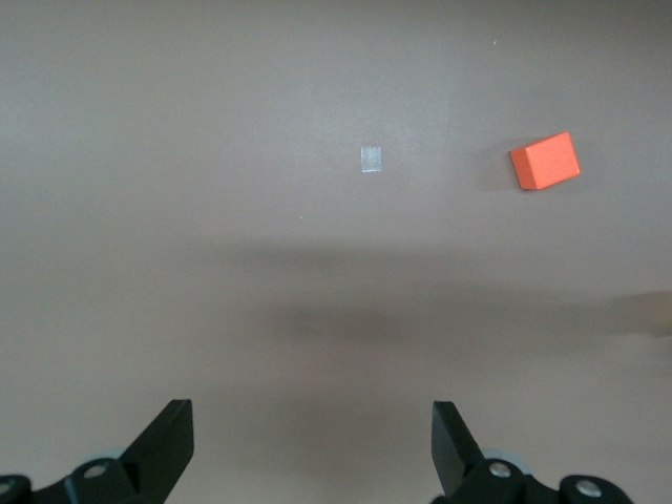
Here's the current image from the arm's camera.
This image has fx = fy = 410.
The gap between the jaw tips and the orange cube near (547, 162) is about 16.0 in.
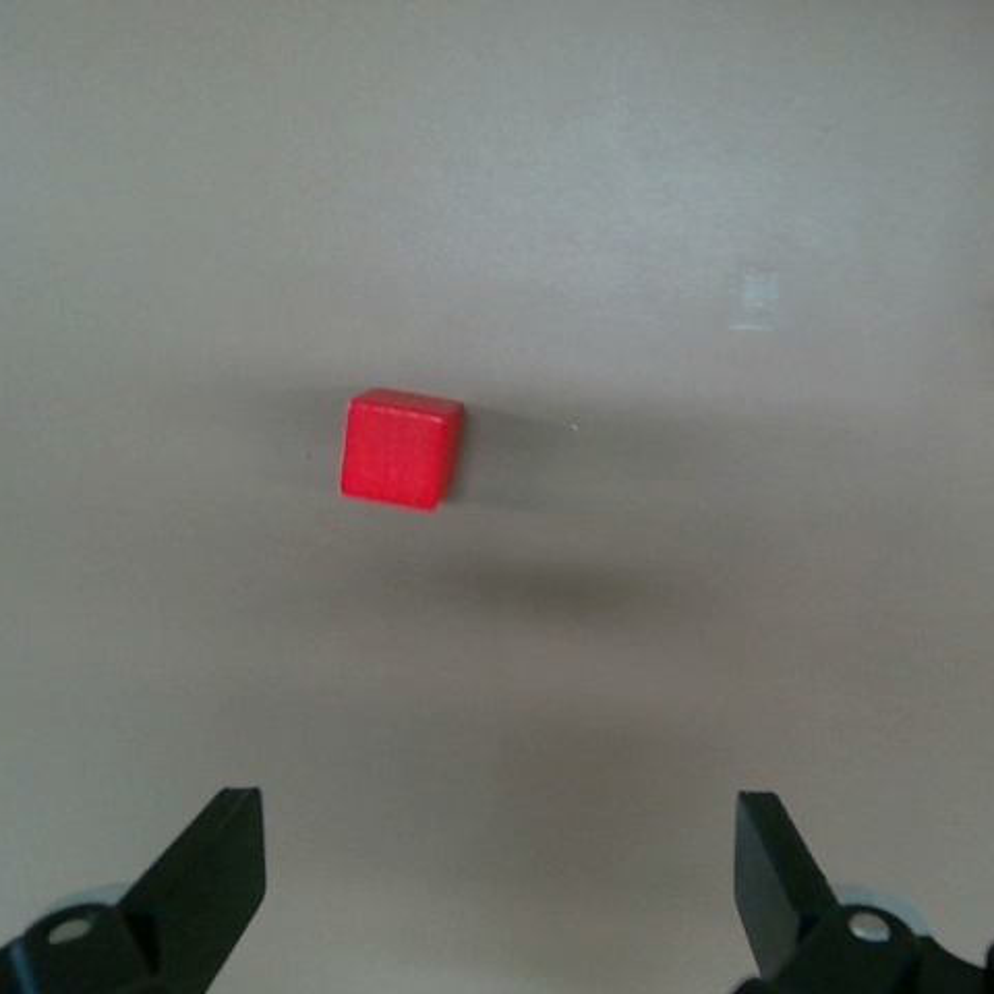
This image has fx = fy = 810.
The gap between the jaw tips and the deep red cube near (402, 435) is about 9.9 in.
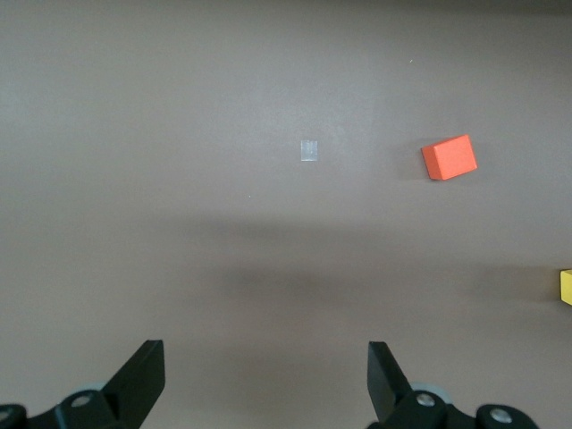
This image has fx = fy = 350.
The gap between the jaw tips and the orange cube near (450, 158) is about 16.1 in.
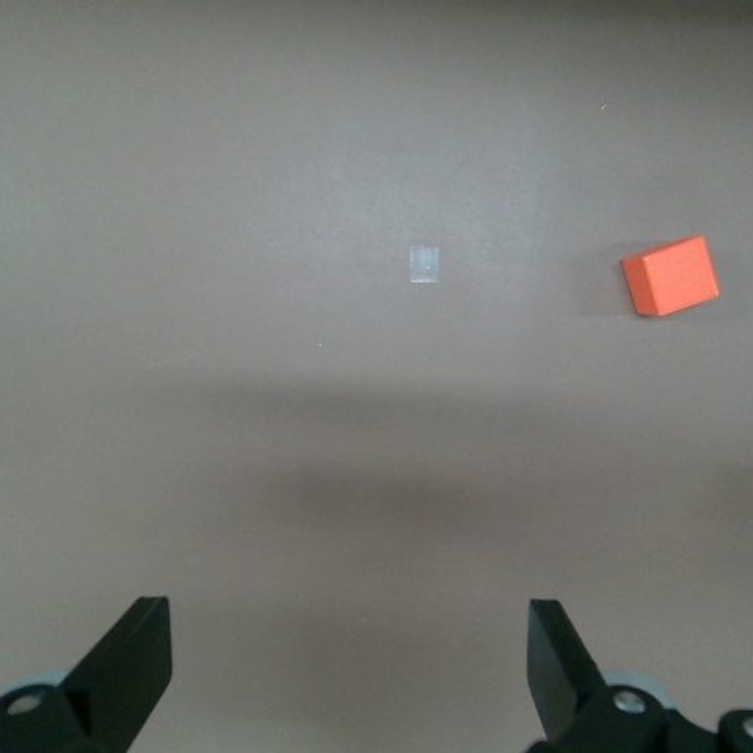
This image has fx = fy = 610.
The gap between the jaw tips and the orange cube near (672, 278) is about 16.1 in.
